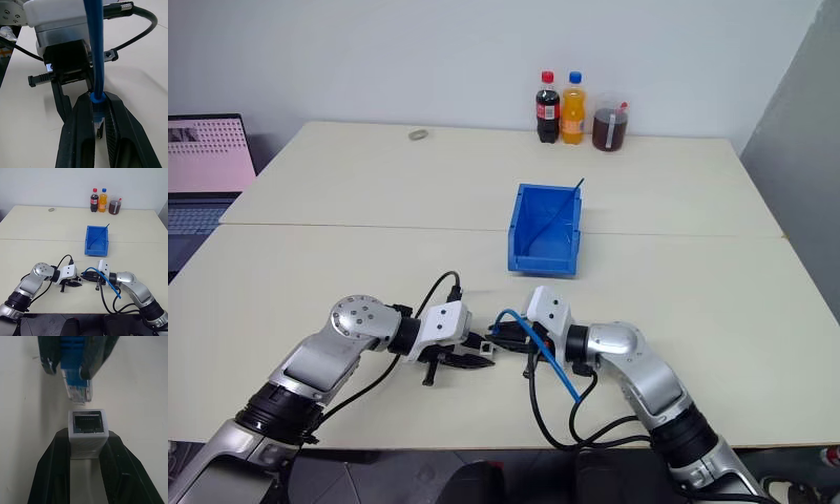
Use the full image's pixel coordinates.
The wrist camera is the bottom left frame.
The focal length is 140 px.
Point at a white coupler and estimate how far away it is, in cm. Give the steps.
Pixel: (86, 431)
Opposite edges: (68, 434), (108, 432)
Apparent size = sqrt((108 - 68)^2 + (434 - 432)^2) = 40 px
Actual size ≈ 2.0 cm
Distance = focal length * actual size / apparent size = 140 * 2.0 / 40 = 7.0 cm
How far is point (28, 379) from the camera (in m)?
0.12
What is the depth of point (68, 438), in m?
0.08
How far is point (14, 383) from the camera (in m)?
0.12
